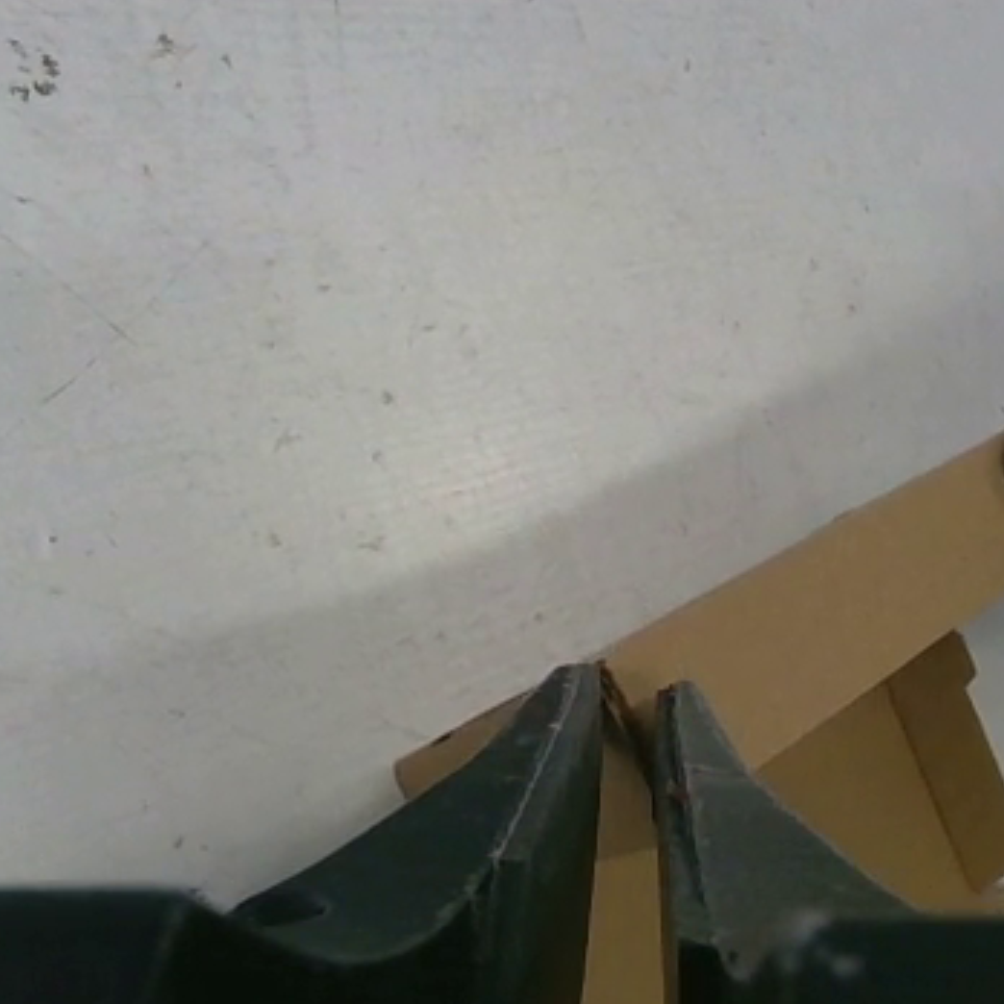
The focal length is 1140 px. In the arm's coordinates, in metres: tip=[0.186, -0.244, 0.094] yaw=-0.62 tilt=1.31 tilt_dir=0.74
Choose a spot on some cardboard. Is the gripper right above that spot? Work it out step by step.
Cardboard: at (826, 656)
Going straight down, the gripper lands at: (614, 703)
Gap right in the image ≈ 0.036 m
Gap up in the image ≈ 0.012 m
Image right, in the arm's axes = (cos(yaw), sin(yaw)) = (cos(-0.62), sin(-0.62)) = (0.814, -0.581)
Image up, in the arm's axes = (-sin(yaw), cos(yaw)) = (0.581, 0.814)
Move = gap right · image right + gap up · image up = 0.036 · (0.814, -0.581) + 0.012 · (0.581, 0.814) = (0.036, -0.011) m
Goal = tip + move = (0.186, -0.244) + (0.036, -0.011) = (0.222, -0.255) m
Length of the move = √(0.036² + (-0.011)²) = 0.038 m
Lined up (within 0.02 m)? 0.038 ≥ 0.02, so no
